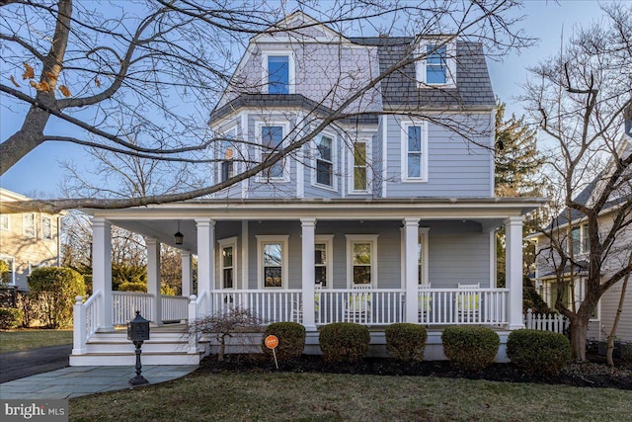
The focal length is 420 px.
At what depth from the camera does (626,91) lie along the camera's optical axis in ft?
28.8

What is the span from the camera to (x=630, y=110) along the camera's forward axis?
344 inches

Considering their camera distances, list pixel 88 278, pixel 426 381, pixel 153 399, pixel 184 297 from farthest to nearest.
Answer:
pixel 88 278 → pixel 184 297 → pixel 426 381 → pixel 153 399

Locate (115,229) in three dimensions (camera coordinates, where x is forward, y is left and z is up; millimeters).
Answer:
(26125, 12602, -1177)

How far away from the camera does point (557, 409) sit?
5645mm

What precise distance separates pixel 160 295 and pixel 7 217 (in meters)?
14.8

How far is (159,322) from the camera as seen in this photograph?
11.4 meters

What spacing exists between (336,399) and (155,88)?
475cm

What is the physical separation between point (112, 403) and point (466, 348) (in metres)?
5.82

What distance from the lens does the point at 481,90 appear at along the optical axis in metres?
11.4

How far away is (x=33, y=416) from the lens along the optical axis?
5156 millimetres

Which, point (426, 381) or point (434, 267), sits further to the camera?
point (434, 267)

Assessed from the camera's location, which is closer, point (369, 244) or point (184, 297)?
point (369, 244)

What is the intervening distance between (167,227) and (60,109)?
624 centimetres

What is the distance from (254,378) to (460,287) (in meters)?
5.65

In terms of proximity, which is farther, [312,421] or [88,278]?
[88,278]

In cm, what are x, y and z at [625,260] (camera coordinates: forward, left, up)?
(1245, -925, -148)

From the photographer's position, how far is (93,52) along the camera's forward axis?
4.59 metres

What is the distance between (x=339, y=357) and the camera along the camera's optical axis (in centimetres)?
780

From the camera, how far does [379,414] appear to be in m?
5.32

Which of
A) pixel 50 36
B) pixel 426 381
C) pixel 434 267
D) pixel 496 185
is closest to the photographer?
pixel 50 36

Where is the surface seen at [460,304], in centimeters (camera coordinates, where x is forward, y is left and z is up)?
(954, -331, -215)

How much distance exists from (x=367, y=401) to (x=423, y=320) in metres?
3.63
